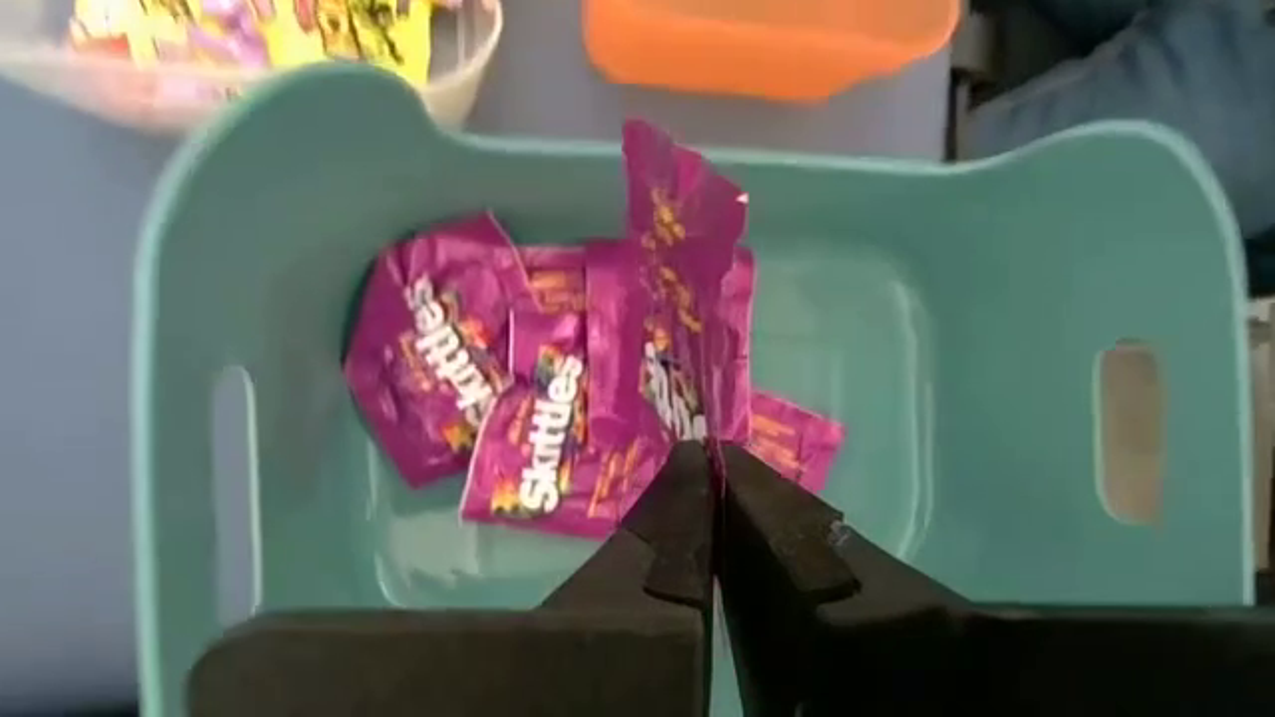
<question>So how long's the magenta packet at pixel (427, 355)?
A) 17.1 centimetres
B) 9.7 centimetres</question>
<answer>B</answer>
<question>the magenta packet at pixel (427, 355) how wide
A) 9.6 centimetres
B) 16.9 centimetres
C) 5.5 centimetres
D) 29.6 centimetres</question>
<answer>C</answer>
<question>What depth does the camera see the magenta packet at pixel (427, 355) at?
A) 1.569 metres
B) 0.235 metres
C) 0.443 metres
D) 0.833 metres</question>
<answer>B</answer>
